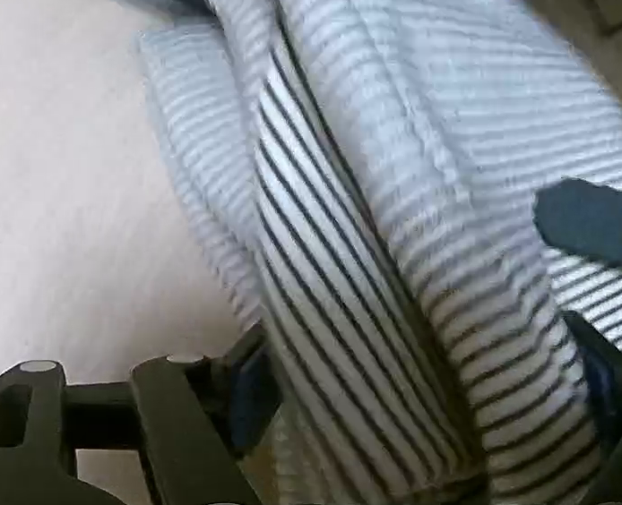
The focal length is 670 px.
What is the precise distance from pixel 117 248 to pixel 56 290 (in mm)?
22

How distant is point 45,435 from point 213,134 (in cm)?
12.3

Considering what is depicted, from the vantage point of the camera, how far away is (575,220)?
0.522 ft

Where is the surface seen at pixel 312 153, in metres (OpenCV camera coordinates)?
(0.000, -0.021, 0.141)

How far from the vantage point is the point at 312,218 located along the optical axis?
13.8cm

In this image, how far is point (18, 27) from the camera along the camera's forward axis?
0.622 feet

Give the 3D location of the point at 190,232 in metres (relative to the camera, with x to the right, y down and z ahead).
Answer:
(-0.035, -0.005, 0.191)

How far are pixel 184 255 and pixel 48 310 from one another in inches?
1.67

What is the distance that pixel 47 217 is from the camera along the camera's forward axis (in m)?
0.173

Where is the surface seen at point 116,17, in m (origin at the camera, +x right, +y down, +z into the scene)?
(-0.067, -0.075, 0.208)

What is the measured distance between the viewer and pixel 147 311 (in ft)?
0.577

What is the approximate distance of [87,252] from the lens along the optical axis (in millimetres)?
174

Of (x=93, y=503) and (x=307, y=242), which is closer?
(x=93, y=503)

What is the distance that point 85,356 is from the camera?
0.535ft

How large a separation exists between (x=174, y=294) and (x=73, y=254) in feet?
0.097

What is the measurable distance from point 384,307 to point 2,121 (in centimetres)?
12.2

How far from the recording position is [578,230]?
0.522 feet

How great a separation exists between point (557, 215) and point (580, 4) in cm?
27.0

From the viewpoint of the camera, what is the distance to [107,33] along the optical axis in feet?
0.670
